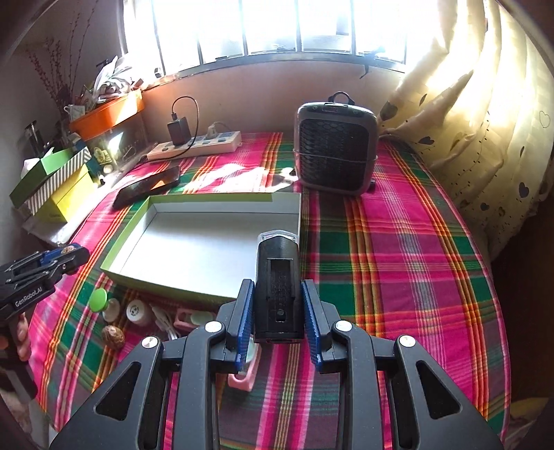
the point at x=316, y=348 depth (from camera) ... 6.9 centimeters
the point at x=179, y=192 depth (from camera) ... 35.7 centimeters
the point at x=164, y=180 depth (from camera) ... 37.9 centimeters
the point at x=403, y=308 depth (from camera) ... 18.2 centimeters
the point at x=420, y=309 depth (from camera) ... 17.7 centimeters
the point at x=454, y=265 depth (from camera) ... 20.5 centimeters
